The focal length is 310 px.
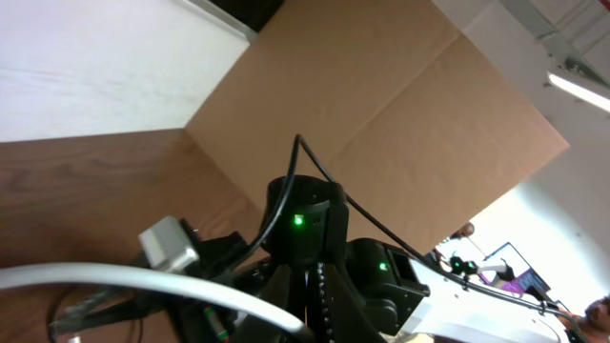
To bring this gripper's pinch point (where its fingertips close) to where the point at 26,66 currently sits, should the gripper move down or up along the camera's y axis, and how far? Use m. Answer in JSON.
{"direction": "up", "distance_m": 0.190}

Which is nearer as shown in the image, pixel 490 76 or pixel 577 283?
pixel 490 76

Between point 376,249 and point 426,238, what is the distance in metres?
0.685

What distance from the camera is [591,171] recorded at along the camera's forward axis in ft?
8.793

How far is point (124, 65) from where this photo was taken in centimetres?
59.9

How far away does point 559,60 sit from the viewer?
2.421 metres

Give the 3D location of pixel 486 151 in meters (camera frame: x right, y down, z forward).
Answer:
(0.483, -0.057, 0.829)

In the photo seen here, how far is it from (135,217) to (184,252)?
515 mm

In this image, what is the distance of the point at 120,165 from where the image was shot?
27.20 inches

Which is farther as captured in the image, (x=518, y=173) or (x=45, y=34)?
(x=518, y=173)

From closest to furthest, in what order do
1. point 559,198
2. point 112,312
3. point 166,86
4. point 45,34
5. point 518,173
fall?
1. point 112,312
2. point 45,34
3. point 166,86
4. point 518,173
5. point 559,198

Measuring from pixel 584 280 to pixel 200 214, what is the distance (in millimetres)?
3675

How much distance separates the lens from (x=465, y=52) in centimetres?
78.7

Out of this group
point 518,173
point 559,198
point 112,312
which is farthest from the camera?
point 559,198

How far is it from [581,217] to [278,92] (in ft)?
10.668

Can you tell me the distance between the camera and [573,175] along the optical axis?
2.724m

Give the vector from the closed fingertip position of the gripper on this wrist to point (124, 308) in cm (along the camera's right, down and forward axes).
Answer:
(-15.7, 8.4, 16.9)

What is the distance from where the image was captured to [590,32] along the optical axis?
2.265 metres

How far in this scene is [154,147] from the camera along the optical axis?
32.79 inches

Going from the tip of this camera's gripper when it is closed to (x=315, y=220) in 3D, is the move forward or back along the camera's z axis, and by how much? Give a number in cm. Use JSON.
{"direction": "forward", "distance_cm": 14.9}

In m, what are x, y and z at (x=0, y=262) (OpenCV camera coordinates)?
(-0.405, 0.119, 0.406)

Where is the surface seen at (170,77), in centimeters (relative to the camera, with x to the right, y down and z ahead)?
(-33.2, -22.9, 74.6)

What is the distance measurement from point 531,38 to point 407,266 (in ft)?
10.073

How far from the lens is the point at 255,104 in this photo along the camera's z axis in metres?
0.940

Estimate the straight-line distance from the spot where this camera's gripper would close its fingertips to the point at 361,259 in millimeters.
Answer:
208

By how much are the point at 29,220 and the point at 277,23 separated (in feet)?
2.378
